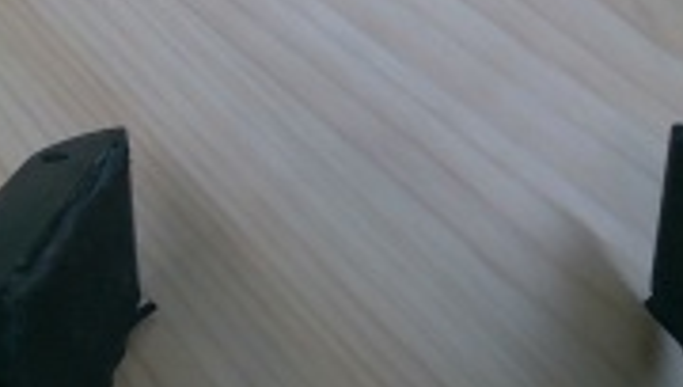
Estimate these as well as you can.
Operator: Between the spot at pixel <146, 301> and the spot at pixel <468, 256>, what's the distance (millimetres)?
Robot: about 43 mm
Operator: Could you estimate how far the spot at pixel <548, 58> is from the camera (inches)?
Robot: about 4.9 in
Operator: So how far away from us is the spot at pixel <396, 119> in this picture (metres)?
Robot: about 0.119 m
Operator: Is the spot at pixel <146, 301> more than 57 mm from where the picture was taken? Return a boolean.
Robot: true
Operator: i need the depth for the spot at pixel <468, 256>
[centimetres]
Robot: about 11.3 cm
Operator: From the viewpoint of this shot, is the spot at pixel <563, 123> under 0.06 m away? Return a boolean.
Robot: false
